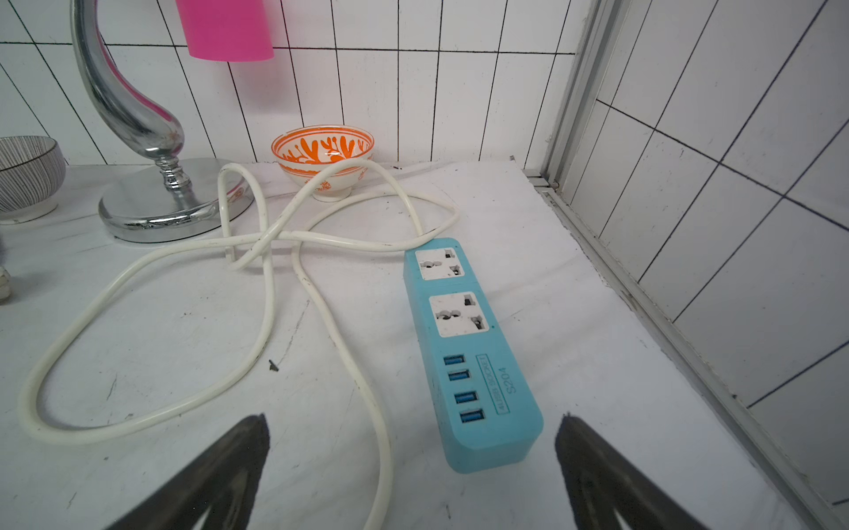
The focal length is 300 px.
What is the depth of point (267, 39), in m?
0.325
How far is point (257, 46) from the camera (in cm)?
31.3
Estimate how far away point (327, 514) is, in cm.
14.4
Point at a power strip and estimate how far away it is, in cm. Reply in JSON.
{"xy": [484, 403], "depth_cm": 15.1}
